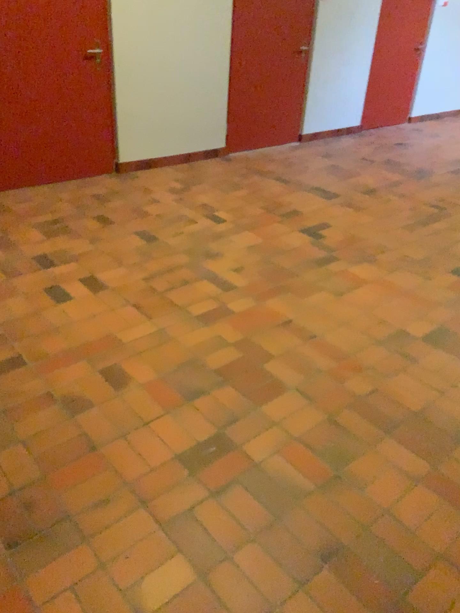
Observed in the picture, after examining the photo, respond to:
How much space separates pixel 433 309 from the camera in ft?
9.46

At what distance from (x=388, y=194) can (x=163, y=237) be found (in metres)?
2.25

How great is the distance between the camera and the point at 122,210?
3.90m

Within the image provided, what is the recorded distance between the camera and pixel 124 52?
167 inches

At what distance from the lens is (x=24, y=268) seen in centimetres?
302

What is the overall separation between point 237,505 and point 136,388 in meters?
0.70

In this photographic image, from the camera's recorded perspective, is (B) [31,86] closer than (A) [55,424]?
No

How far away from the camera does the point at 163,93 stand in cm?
464

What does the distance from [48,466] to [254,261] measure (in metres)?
1.90

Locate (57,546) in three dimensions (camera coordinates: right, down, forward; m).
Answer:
(-0.51, 0.73, 1.52)

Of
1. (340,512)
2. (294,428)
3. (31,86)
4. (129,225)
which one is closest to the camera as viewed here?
(340,512)

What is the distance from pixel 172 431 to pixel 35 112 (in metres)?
3.13

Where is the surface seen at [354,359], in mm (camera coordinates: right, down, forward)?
(595, 281, 2432)

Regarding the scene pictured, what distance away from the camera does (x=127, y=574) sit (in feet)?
4.80

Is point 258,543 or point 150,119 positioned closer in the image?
point 258,543

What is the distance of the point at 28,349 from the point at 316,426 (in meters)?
1.33

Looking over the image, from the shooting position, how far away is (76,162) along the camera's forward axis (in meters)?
4.41

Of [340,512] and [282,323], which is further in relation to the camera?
[282,323]

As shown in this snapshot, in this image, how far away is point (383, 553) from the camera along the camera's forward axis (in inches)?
61.9

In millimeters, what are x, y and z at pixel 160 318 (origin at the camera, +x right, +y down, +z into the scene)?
(-353, 96, 2643)

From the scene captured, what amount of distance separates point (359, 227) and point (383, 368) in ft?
5.84

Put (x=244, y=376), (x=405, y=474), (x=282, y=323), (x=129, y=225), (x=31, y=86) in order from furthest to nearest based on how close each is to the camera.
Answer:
(x=31, y=86), (x=129, y=225), (x=282, y=323), (x=244, y=376), (x=405, y=474)

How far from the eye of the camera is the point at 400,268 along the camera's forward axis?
3.32 m
